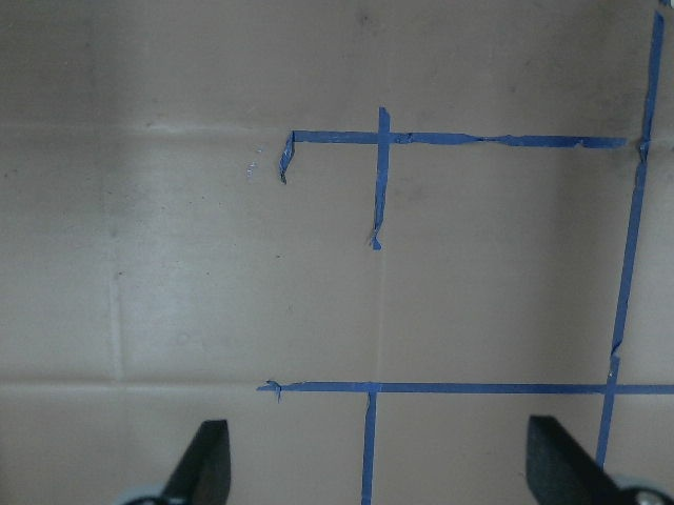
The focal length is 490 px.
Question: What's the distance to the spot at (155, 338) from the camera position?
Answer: approx. 47.3 cm

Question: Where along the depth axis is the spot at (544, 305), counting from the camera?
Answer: approx. 47.5 cm

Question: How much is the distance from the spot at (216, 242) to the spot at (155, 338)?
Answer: approx. 11.3 cm

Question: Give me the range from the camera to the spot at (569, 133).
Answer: approx. 44.3 cm

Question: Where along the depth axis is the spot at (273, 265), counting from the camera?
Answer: approx. 46.1 cm

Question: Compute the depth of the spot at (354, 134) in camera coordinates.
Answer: approx. 43.9 cm

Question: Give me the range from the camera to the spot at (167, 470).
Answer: approx. 50.2 cm

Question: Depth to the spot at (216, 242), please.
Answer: approx. 45.5 cm

